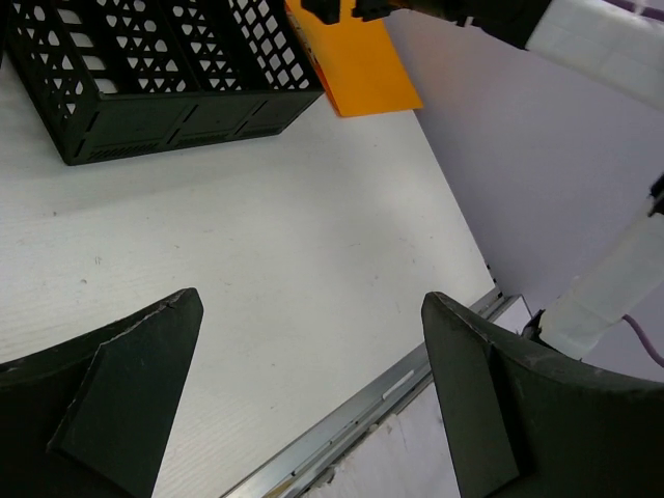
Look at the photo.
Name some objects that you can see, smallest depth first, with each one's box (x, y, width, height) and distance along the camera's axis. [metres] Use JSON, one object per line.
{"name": "black plastic crate", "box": [7, 0, 316, 165], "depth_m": 0.366}
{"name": "orange folder", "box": [286, 0, 136, 117], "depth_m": 0.704}

